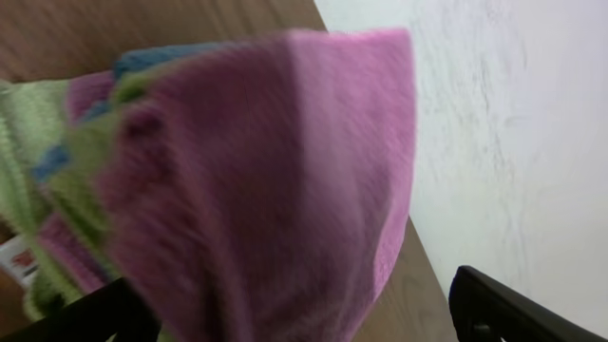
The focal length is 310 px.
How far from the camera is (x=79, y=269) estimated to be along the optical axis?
129 mm

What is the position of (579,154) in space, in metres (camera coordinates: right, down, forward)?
(0.330, -0.021, 0.369)

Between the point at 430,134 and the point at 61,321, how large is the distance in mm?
447

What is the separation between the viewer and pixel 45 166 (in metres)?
0.126

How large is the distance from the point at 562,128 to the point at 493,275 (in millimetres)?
345

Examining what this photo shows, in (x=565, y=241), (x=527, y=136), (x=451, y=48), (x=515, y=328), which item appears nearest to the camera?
(x=515, y=328)

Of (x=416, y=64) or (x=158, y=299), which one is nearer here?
(x=158, y=299)

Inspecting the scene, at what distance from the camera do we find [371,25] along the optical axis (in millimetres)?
364

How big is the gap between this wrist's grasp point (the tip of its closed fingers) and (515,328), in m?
0.055

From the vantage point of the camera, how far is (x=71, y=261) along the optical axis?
128 millimetres

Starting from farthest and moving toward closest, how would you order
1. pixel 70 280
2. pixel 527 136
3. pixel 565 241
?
pixel 565 241, pixel 527 136, pixel 70 280

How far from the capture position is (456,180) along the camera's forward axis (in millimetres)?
474

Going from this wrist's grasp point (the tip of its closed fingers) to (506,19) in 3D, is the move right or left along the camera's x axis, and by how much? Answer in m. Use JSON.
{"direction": "right", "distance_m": 0.203}

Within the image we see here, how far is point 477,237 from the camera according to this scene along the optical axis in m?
0.535

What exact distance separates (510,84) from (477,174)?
0.147m

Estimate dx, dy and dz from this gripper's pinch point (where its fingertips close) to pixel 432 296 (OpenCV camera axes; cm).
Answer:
(26.1, 22.3, 53.4)

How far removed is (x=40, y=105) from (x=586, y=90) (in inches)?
17.93

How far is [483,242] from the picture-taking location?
539mm

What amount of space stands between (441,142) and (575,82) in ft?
0.520

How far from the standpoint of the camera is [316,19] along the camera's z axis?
0.347 m

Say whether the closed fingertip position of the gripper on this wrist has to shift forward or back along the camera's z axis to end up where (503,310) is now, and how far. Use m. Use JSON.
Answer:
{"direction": "back", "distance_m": 0.025}

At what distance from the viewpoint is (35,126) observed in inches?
5.09

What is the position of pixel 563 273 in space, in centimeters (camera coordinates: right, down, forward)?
(43.1, 16.9, 51.0)

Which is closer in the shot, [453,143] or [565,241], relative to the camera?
[453,143]

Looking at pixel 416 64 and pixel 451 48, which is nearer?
pixel 451 48

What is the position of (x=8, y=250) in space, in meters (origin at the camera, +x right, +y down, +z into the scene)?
(-0.129, 0.034, 0.133)

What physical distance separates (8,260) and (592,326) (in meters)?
0.834
